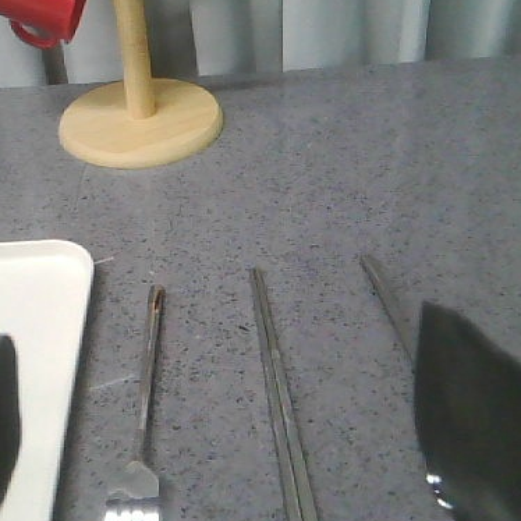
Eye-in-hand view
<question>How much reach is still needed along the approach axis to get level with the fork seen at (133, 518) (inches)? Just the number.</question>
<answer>5.9</answer>
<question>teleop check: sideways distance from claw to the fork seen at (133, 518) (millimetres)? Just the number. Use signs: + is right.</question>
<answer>-39</answer>
